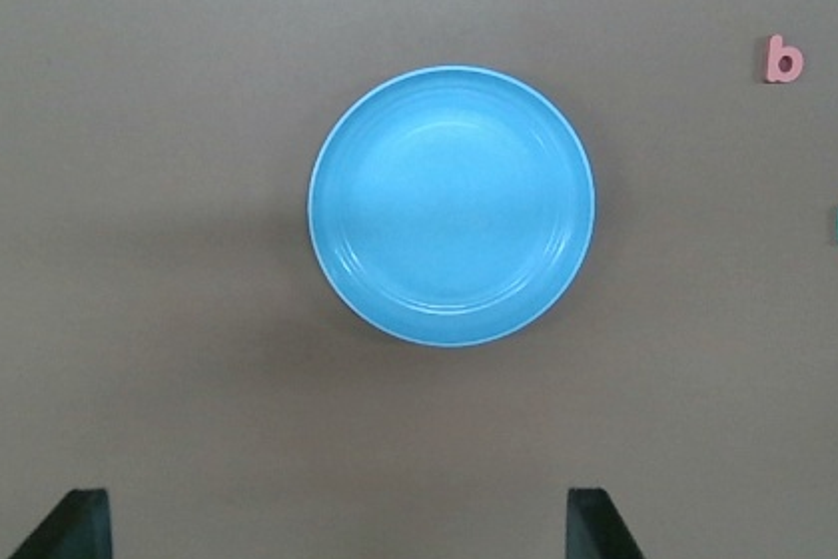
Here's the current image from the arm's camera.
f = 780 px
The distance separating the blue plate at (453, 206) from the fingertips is 15.5 inches.
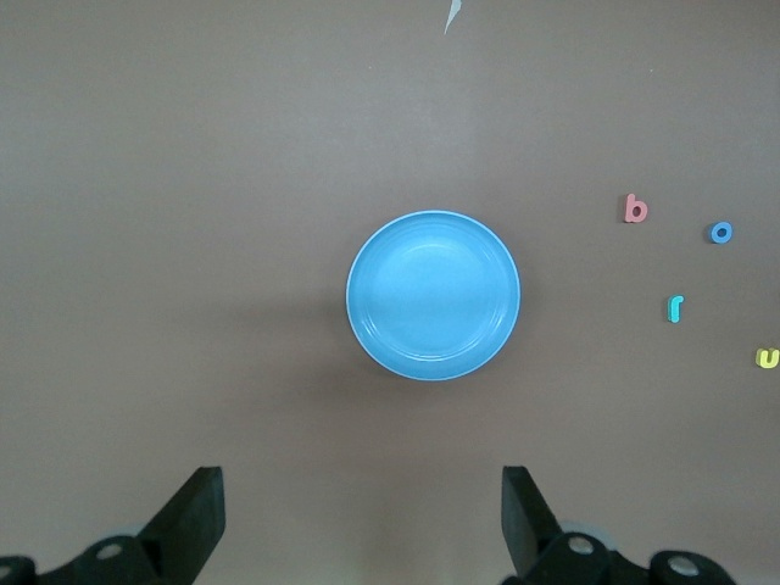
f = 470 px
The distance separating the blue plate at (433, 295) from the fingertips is 15.7 inches.
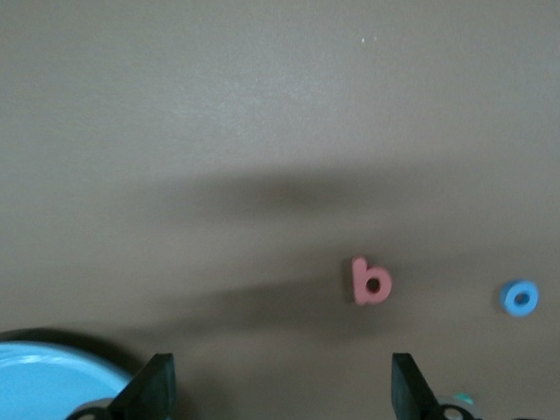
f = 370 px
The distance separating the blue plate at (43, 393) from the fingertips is 7.6 inches.
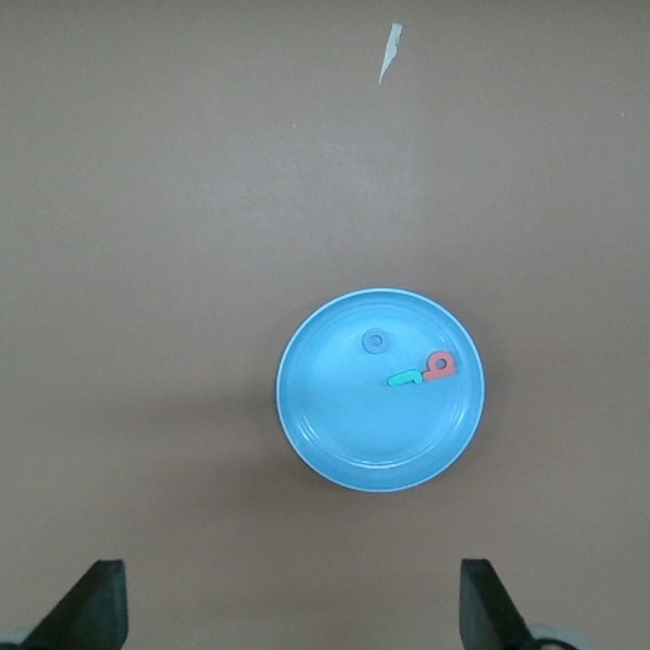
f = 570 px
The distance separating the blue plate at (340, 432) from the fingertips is 15.6 inches.
